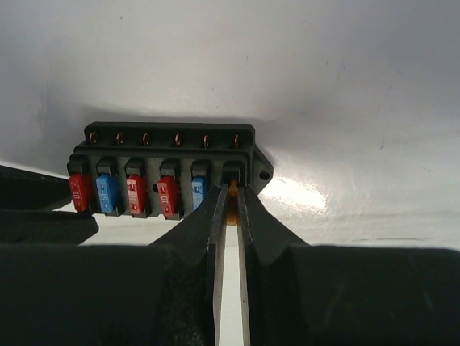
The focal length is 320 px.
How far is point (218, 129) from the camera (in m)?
0.161
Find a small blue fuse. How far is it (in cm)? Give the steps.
Location: (107, 184)
Opposite edges: (106, 173), (112, 211)
Size in the image = √((112 − 106)² + (211 − 173)²) = 38 px
Real size ≈ 1.9 cm
Distance = focal length × real size / size in the image = 320 × 1.9 / 38 = 16.0 cm
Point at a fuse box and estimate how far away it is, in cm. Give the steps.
Location: (148, 168)
Opposite edges: (68, 169), (272, 173)
Size in the image = √((272 − 68)² + (173 − 169)²) = 204 px
Real size ≈ 10.2 cm
Distance = focal length × real size / size in the image = 320 × 10.2 / 204 = 16.0 cm
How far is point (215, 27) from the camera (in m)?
0.152
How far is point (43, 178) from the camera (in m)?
0.170
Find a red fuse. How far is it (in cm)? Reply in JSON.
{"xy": [135, 183], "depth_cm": 14.9}
